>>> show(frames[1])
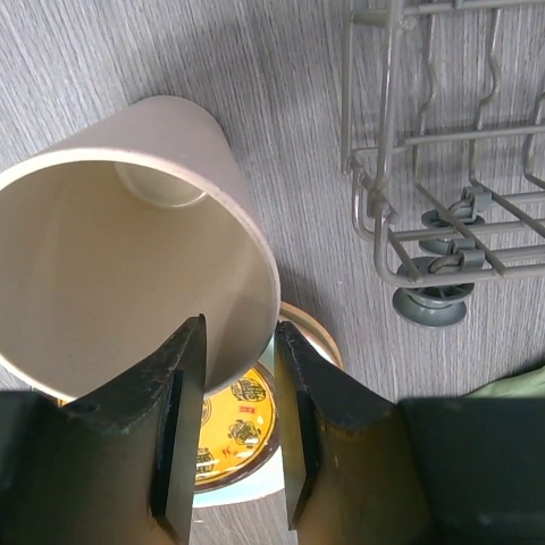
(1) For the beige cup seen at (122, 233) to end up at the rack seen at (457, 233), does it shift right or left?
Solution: right
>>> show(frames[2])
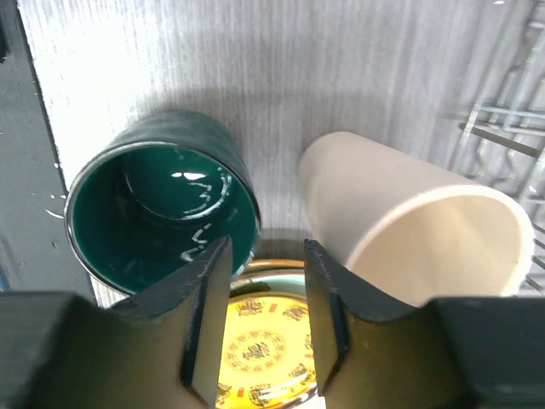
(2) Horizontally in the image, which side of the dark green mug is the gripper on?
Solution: right
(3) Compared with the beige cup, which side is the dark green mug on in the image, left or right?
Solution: left
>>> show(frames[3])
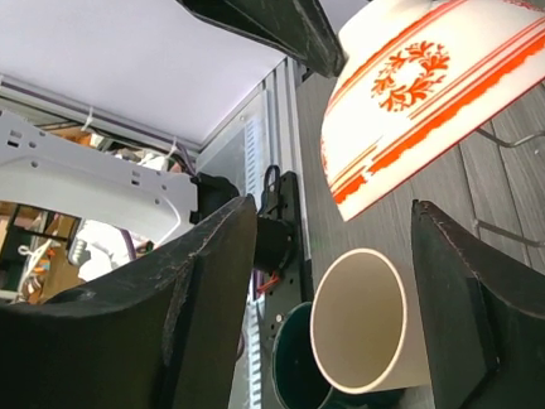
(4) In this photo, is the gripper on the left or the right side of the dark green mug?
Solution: right
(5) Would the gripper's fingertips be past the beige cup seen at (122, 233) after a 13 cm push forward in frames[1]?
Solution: yes
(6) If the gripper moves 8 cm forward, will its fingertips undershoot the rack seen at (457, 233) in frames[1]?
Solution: no
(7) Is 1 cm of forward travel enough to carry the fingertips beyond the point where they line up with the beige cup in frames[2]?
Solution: no
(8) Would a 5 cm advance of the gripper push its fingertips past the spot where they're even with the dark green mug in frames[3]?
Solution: yes
